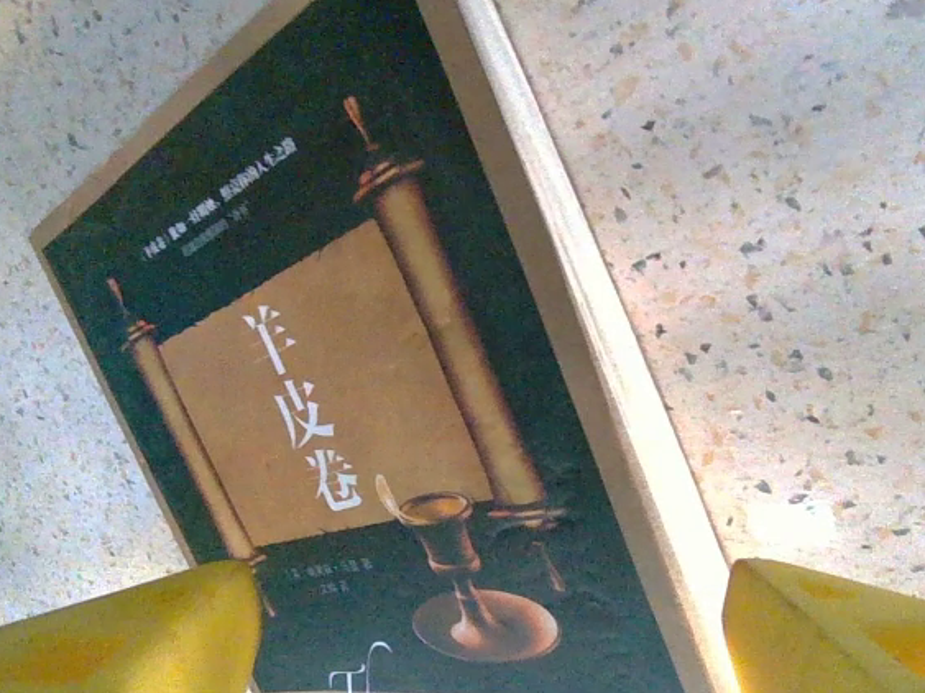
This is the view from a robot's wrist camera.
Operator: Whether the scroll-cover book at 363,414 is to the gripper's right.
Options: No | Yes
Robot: No
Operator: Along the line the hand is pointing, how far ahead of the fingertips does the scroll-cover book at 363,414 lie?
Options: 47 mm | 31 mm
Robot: 47 mm
